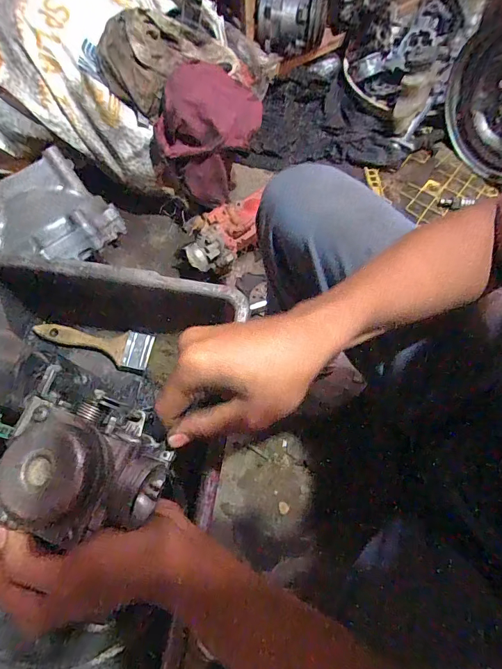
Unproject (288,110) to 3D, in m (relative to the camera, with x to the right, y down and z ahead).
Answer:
(0.101, -0.609, 1.057)

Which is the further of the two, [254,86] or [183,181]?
[254,86]

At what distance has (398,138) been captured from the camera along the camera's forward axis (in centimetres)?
105.0

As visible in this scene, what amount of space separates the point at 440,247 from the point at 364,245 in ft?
0.264

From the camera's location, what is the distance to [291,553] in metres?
0.713

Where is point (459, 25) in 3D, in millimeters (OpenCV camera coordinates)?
(614, -911, 1142)

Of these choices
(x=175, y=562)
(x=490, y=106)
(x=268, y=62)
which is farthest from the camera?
(x=268, y=62)

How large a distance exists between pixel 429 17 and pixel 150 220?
3.302 ft

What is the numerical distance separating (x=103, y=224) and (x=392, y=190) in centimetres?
76.2

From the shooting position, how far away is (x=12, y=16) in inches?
28.66

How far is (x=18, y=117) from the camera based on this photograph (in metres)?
0.805

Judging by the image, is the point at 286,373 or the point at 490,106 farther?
the point at 490,106

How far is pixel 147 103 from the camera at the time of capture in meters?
0.766

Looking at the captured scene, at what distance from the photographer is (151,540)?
237 mm

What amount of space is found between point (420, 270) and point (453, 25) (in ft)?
4.178

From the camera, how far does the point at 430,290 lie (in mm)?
314

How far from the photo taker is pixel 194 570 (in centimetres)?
24.4

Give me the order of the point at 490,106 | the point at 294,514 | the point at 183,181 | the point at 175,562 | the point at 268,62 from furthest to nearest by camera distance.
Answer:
the point at 268,62 > the point at 490,106 > the point at 183,181 > the point at 294,514 > the point at 175,562

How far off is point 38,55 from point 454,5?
1144 millimetres

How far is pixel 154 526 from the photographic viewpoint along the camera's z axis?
245mm

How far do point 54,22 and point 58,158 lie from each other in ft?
1.231

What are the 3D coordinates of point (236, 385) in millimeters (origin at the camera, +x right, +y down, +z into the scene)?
(-9, 31, 237)

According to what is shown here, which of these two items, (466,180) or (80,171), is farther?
(466,180)
